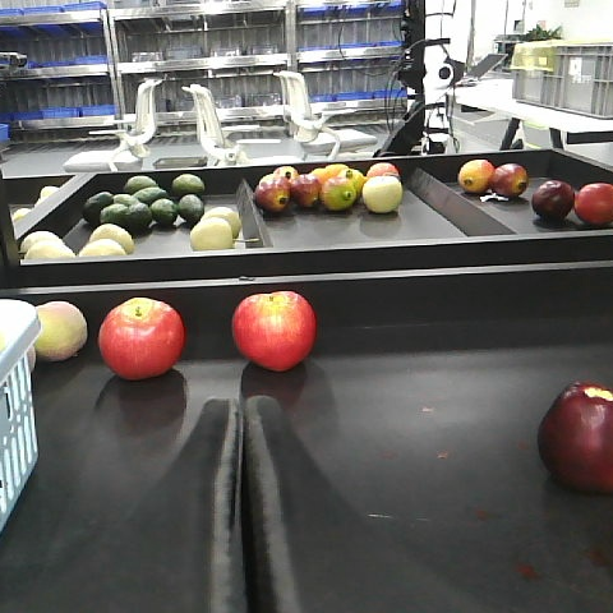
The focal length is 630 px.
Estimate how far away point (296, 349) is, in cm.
71.5
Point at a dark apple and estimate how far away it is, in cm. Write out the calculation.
Location: (590, 438)
Edges: (587, 492), (594, 384)
Size in the image = √((594 - 587)² + (492 - 384)²) = 108 px
Physical size ≈ 8.4 cm
Distance from the camera = focal length × physical size / size in the image = 630 × 8.4 / 108 = 49.0 cm
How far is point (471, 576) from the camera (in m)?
0.443
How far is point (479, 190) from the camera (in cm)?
144.2
